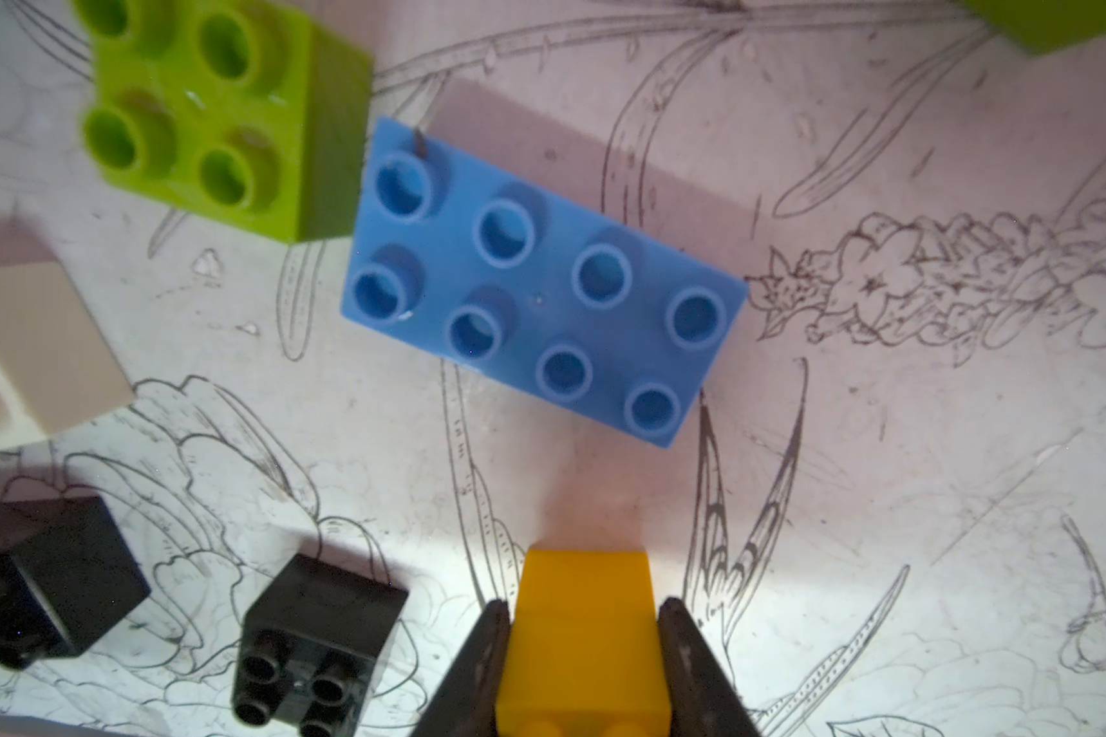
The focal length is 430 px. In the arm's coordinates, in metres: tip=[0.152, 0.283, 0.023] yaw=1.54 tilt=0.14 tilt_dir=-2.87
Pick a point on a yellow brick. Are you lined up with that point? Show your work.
Yellow brick: at (581, 643)
Where the gripper would land: (585, 626)
Error right in the image ≈ 0.000 m
Error up in the image ≈ 0.005 m (as if seen from straight overhead; perspective puts the point's pixel below the landing spot)
Image right, in the arm's axes = (cos(yaw), sin(yaw)) = (cos(1.54), sin(1.54)) = (0.031, 1.000)
Image up, in the arm's axes = (-sin(yaw), cos(yaw)) = (-1.000, 0.031)
Move = error right * image right + error up * image up = 0.000 * (0.031, 1.000) + 0.005 * (-1.000, 0.031) = (-0.005, 0.000) m
Target = tip + move = (0.152, 0.283) + (-0.005, 0.000) = (0.147, 0.283) m
Distance to move = sqrt((-0.005)^2 + 0.000^2) = 0.005 m
Lined up (within 0.02 m)? 0.005 < 0.02, so yes
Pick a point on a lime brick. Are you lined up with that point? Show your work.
Lime brick: at (224, 115)
Where the gripper would land: (585, 626)
Error right in the image ≈ -0.055 m
Error up in the image ≈ 0.092 m
Image right, in the arm's axes = (cos(yaw), sin(yaw)) = (cos(1.54), sin(1.54)) = (0.031, 1.000)
Image up, in the arm's axes = (-sin(yaw), cos(yaw)) = (-1.000, 0.031)
Move = error right * image right + error up * image up = -0.055 * (0.031, 1.000) + 0.092 * (-1.000, 0.031) = (-0.094, -0.052) m
Target = tip + move = (0.152, 0.283) + (-0.094, -0.052) = (0.058, 0.231) m
Distance to move = sqrt((-0.094)^2 + (-0.052)^2) = 0.107 m
Lined up (within 0.02 m)? 0.107 >= 0.02, so no
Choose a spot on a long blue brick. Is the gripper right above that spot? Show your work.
Long blue brick: at (544, 289)
Where the gripper would land: (585, 626)
Error right in the image ≈ -0.007 m
Error up in the image ≈ 0.069 m
Image right, in the arm's axes = (cos(yaw), sin(yaw)) = (cos(1.54), sin(1.54)) = (0.031, 1.000)
Image up, in the arm's axes = (-sin(yaw), cos(yaw)) = (-1.000, 0.031)
Move = error right * image right + error up * image up = -0.007 * (0.031, 1.000) + 0.069 * (-1.000, 0.031) = (-0.069, -0.005) m
Target = tip + move = (0.152, 0.283) + (-0.069, -0.005) = (0.083, 0.278) m
Distance to move = sqrt((-0.069)^2 + (-0.005)^2) = 0.069 m
Lined up (within 0.02 m)? 0.069 >= 0.02, so no
